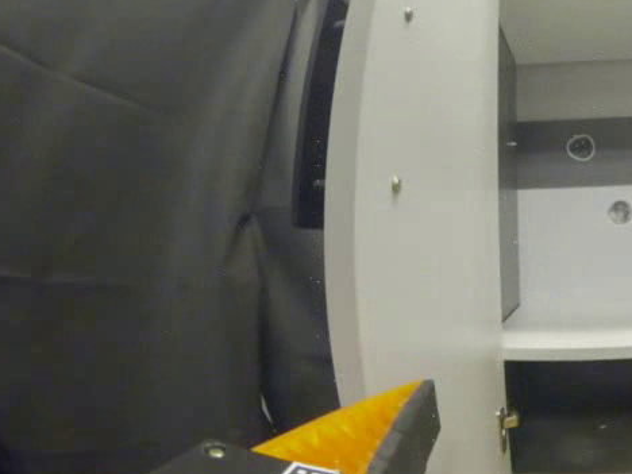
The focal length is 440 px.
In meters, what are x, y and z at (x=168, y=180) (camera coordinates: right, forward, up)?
(-0.376, 1.021, 0.130)

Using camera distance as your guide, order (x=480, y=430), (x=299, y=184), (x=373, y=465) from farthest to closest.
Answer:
(x=480, y=430) → (x=299, y=184) → (x=373, y=465)

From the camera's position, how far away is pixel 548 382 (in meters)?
0.57

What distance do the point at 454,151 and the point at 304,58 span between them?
1.10 meters

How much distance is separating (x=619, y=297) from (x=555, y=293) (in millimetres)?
98

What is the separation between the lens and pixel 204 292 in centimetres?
108.2

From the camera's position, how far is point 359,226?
0.19 metres

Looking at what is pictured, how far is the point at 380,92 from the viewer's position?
0.20 m

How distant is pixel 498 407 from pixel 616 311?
259 millimetres

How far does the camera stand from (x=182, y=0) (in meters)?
0.98

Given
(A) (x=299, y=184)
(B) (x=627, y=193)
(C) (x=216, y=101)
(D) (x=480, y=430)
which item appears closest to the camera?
(A) (x=299, y=184)

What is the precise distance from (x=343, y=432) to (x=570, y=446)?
49.8cm

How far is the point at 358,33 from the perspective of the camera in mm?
183

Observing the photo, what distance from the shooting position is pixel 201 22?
104.4 centimetres

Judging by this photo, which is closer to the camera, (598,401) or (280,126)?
(598,401)

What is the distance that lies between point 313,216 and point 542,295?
502mm

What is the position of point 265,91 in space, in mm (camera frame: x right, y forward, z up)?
(-179, 1238, 466)

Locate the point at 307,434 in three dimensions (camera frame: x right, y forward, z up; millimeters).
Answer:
(-10, 122, -67)

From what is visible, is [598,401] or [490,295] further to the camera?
[598,401]

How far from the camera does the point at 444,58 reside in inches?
10.71

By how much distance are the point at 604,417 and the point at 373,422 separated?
0.55 metres

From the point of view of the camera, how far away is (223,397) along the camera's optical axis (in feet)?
3.52

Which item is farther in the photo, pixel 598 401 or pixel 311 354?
pixel 311 354
